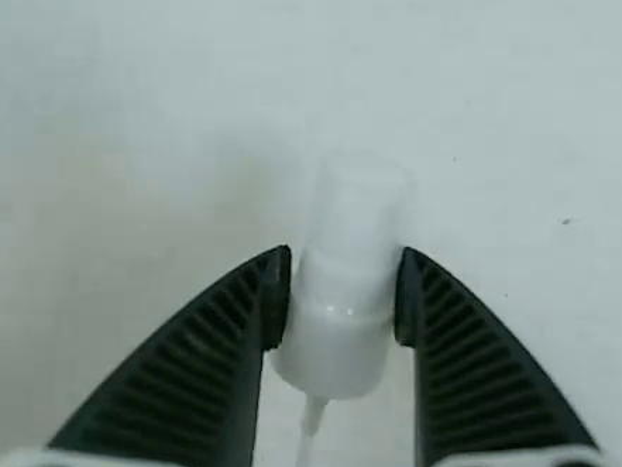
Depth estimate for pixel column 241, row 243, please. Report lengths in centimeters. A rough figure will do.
About 20cm.
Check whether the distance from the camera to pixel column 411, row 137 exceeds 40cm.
no
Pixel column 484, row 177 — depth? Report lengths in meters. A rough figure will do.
About 0.18m from the camera.
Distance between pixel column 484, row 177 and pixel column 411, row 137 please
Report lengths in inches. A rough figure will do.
About 1in apart.
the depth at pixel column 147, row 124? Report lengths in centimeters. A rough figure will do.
I'd estimate 20cm.
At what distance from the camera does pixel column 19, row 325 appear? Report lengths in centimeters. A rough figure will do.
The camera is 24cm from pixel column 19, row 325.
